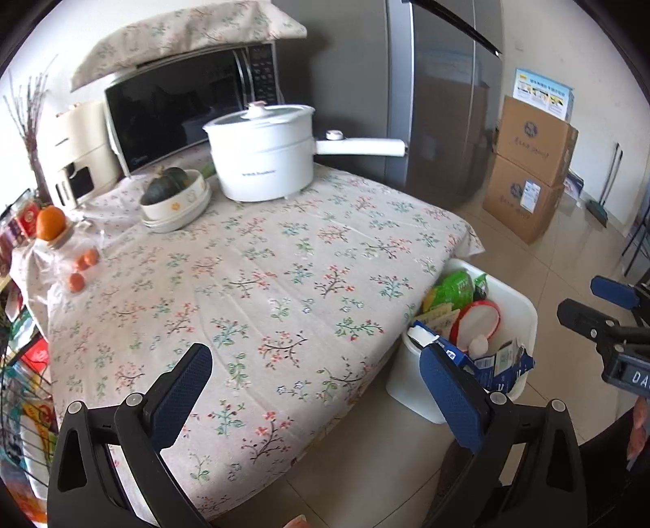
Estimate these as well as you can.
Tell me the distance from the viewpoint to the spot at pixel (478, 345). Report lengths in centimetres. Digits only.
40.1
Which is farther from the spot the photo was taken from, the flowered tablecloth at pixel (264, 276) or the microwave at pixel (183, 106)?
microwave
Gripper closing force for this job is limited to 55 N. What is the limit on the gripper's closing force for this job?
The closing force is limited to 55 N.
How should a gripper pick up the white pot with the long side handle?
Grip it firmly by the long handle and keep it level so that the lid stays on.
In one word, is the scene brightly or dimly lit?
Brightly
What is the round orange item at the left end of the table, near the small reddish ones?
An orange-coloured fruit
